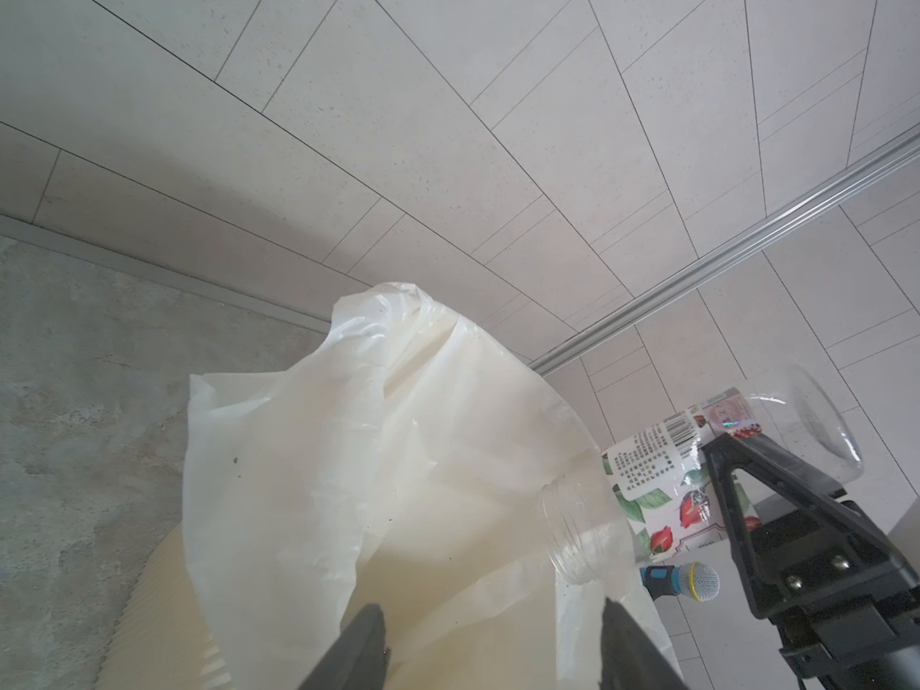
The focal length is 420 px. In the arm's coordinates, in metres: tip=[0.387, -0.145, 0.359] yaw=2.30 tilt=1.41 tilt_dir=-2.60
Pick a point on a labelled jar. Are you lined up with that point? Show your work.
Labelled jar: at (673, 483)
Going straight down, the gripper lands: below the picture
Offset right in the picture: about 0.158 m
Offset up in the picture: about 0.115 m
Picture right, in the arm's axes = (cos(yaw), sin(yaw)) = (cos(2.30), sin(2.30)) = (-0.666, 0.746)
Picture up, in the arm's axes = (-sin(yaw), cos(yaw)) = (-0.746, -0.666)
Move = offset right * picture right + offset up * picture up = 0.158 * (-0.666, 0.746) + 0.115 * (-0.746, -0.666) = (-0.191, 0.041) m
Goal = tip + move = (0.387, -0.145) + (-0.191, 0.041) = (0.196, -0.104) m
Distance to move = sqrt((-0.191)^2 + 0.041^2) = 0.195 m
Lined up (within 0.02 m)? 0.195 >= 0.02, so no
